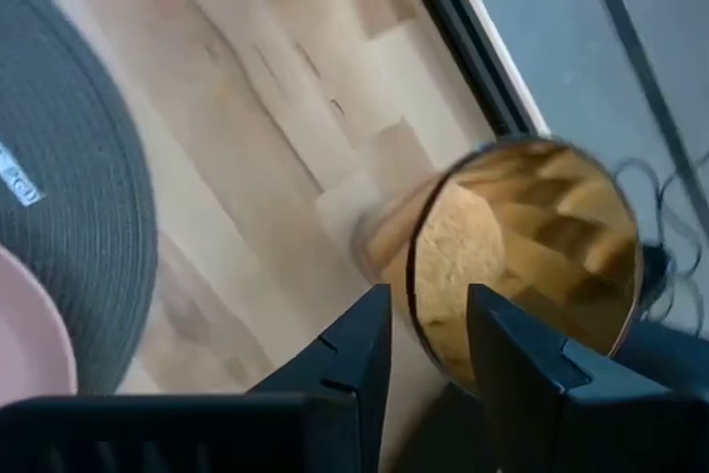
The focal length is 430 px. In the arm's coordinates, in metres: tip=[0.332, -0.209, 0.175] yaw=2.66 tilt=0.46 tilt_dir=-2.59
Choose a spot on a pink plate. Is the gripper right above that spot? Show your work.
Pink plate: at (28, 368)
Spot straight below the gripper: (348, 273)
Gap right in the image ≈ -0.174 m
Gap up in the image ≈ -0.049 m
Image right, in the arm's axes = (cos(yaw), sin(yaw)) = (cos(2.66), sin(2.66)) = (-0.886, 0.463)
Image up, in the arm's axes = (-sin(yaw), cos(yaw)) = (-0.463, -0.886)
Move = gap right * image right + gap up * image up = -0.174 * (-0.886, 0.463) + (-0.049) * (-0.463, -0.886) = (0.177, -0.037) m
New position = tip + move = (0.332, -0.209) + (0.177, -0.037) = (0.509, -0.246) m
Length of the move = sqrt(0.177^2 + (-0.037)^2) = 0.181 m
Lined up (within 0.02 m)? 0.181 >= 0.02, so no
